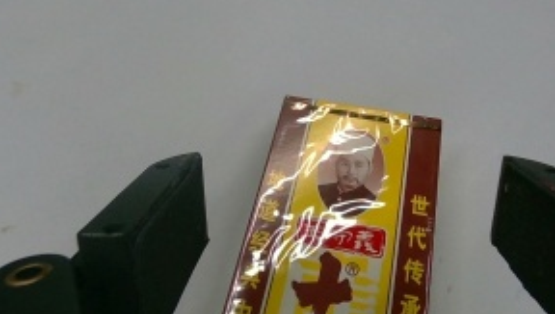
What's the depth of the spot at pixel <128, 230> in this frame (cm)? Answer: 6.9 centimeters.
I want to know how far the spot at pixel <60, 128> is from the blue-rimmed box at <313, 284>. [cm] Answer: No blue-rimmed box visible.
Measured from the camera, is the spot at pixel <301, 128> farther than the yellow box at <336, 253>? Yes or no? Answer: Yes.
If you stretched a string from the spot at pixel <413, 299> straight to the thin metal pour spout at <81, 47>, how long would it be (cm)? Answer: Not found.
